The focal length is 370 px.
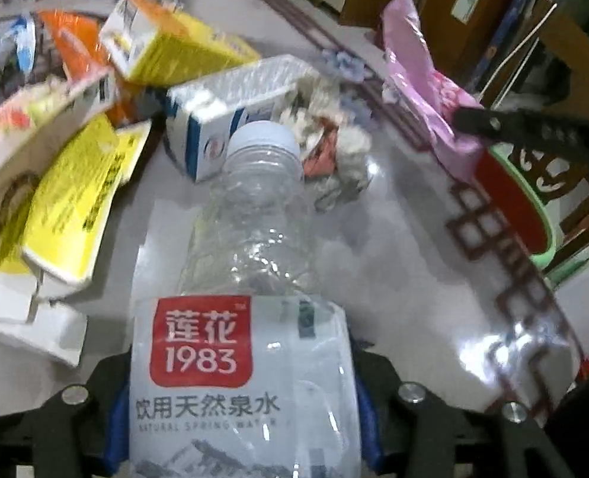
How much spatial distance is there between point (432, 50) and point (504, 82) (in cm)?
187.4

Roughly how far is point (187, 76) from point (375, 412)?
0.21 meters

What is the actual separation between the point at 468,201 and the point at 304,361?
0.28m

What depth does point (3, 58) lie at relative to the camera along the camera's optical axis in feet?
0.66

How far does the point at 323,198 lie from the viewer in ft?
0.77

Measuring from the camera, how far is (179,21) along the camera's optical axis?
0.649ft

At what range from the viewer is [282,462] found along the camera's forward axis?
6.6cm

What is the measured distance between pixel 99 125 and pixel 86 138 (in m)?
0.01

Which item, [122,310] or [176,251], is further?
[176,251]

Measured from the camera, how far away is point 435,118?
222mm

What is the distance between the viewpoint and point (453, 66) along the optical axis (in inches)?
81.49

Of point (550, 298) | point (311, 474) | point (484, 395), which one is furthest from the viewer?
point (550, 298)

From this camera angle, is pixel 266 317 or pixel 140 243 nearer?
pixel 266 317

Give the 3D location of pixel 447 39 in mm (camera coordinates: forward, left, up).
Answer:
(2019, -1064, 1295)

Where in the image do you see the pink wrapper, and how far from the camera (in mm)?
[425,85], 227 mm

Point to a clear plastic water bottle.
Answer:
(247, 334)

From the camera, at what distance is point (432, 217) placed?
276 mm

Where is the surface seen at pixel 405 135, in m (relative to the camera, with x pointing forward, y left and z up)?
(0.329, -0.108, 0.098)

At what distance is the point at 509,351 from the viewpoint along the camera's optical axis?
0.23 meters
